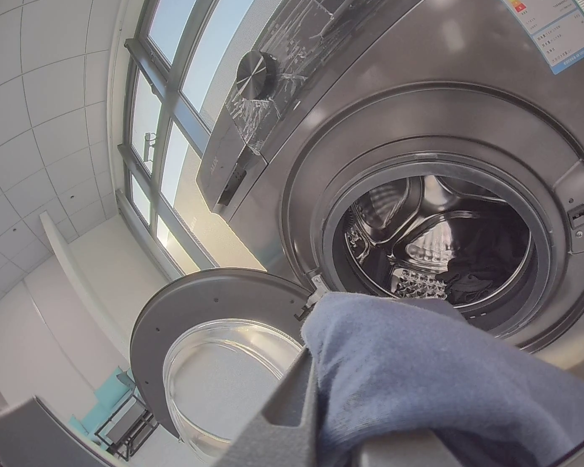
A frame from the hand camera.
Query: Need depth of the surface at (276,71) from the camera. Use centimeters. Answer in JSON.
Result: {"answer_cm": 20.9}
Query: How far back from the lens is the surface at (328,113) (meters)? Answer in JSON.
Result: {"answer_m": 0.210}
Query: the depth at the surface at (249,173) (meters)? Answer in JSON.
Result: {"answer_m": 0.330}
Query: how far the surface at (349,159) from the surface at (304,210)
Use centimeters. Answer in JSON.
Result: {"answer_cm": 10.7}
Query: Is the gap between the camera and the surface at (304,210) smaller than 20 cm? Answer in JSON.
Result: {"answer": false}
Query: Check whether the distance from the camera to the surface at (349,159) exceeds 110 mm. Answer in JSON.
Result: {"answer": true}
